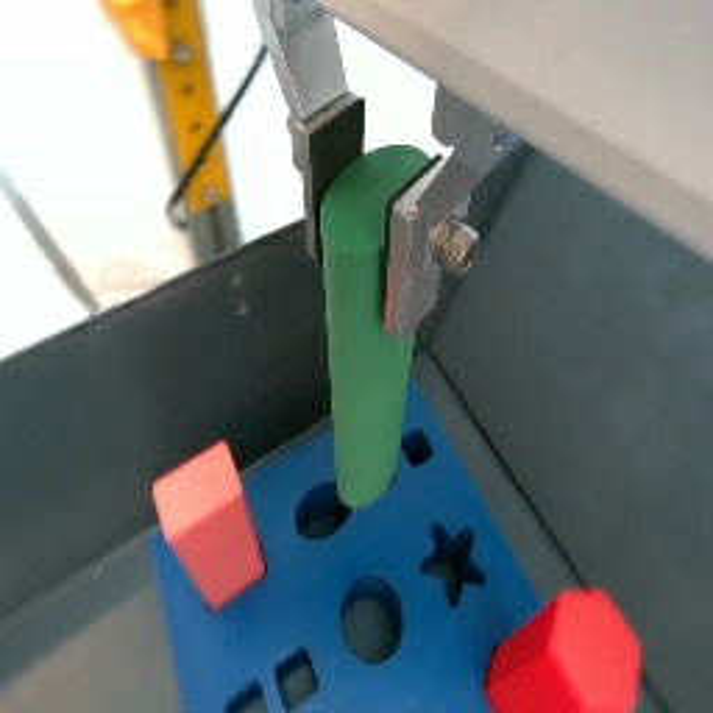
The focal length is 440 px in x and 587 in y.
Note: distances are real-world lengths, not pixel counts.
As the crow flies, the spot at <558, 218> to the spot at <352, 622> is 30.9 cm.
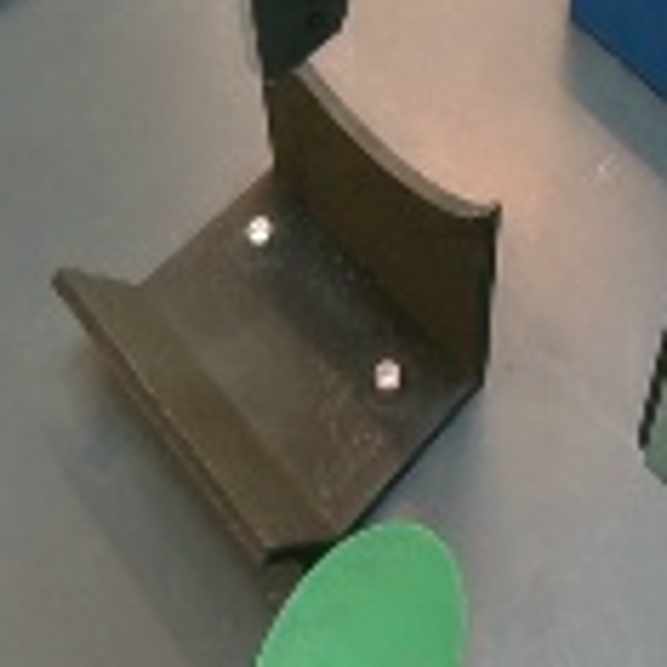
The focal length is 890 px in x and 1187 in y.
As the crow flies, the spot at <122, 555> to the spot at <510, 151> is 20.8 cm.
